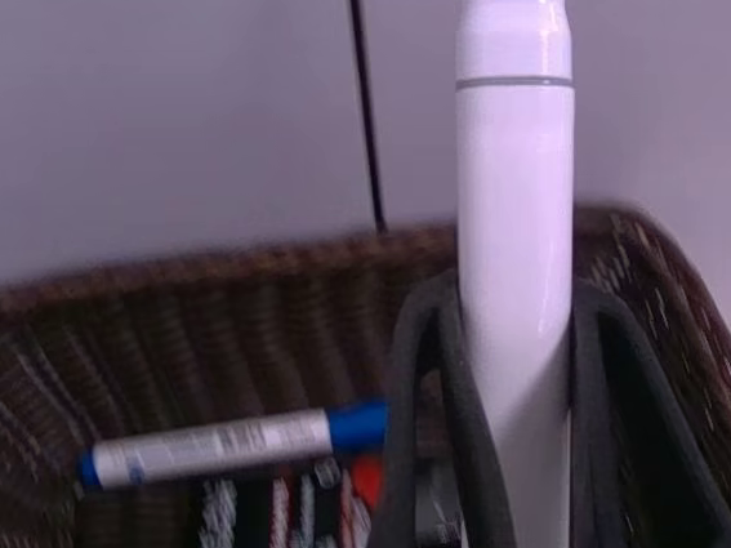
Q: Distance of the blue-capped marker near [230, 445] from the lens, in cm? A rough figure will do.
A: 37 cm
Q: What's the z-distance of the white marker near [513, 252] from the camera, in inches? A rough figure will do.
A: 4 in
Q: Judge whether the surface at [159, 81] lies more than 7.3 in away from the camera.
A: Yes
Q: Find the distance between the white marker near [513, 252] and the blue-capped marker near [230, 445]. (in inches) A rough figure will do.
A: 11 in
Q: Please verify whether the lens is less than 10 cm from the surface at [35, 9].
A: No
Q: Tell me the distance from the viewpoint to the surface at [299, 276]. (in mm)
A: 329 mm
